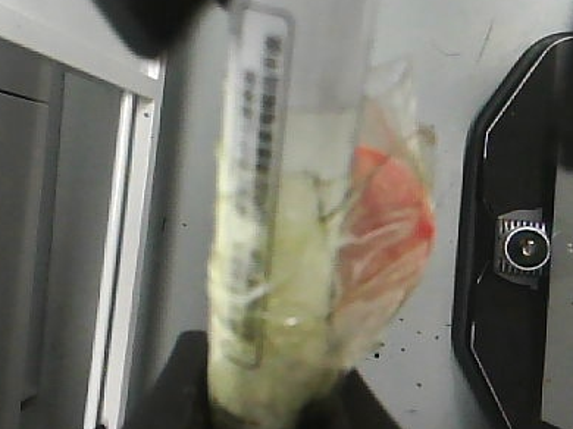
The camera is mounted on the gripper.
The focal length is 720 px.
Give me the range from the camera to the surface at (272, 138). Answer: roughly 74 millimeters
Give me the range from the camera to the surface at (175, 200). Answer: roughly 1066 millimeters
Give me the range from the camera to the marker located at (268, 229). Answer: roughly 78 millimeters
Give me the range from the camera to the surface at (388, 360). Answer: roughly 998 millimeters
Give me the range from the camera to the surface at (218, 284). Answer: roughly 82 millimeters
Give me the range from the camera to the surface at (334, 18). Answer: roughly 70 millimeters
